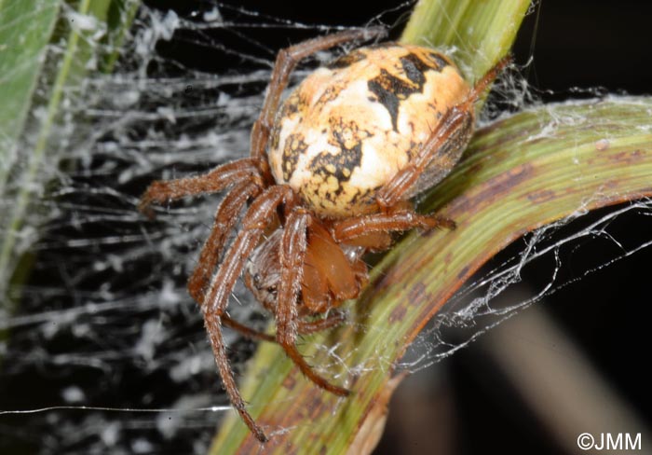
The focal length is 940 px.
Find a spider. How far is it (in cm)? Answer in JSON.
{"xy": [326, 188], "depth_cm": 3.2}
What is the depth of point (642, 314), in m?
0.040
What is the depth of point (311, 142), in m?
0.032
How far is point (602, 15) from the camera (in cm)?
4.3
